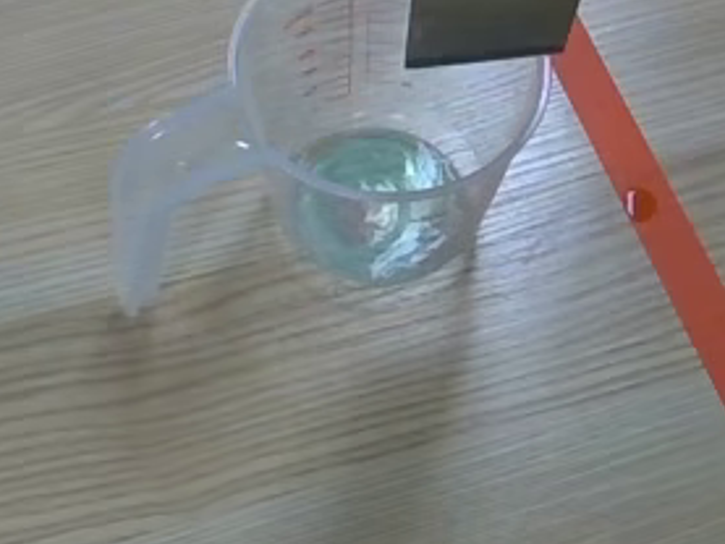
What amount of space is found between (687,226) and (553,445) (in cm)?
9.6

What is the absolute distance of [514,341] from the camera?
354 mm

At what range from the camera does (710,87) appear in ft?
1.31

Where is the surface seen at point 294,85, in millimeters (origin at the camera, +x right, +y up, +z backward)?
(-24, 65, -353)

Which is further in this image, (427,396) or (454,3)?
(427,396)

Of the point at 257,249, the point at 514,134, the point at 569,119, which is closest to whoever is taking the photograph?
the point at 514,134

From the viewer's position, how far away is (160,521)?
32.5cm

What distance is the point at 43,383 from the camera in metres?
0.34

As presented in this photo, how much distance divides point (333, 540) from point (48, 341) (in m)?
0.12

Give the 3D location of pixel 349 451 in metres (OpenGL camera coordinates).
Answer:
(-0.005, -0.056, -0.336)

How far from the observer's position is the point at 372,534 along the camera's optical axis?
32.7 centimetres

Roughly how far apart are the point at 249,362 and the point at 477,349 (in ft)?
0.25

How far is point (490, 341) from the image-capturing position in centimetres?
35.4

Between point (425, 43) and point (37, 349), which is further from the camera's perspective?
point (37, 349)

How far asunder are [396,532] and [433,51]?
0.17 metres

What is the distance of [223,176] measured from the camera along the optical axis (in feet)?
0.98

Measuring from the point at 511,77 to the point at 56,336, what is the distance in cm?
17.4

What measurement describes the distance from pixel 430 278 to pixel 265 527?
3.94 inches

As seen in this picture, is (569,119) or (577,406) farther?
(569,119)

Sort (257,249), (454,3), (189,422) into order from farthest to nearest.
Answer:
1. (257,249)
2. (189,422)
3. (454,3)

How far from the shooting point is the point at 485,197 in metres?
0.33

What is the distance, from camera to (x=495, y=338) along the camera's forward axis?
35.4 centimetres

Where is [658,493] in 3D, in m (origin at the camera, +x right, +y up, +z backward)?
(0.091, -0.068, -0.335)
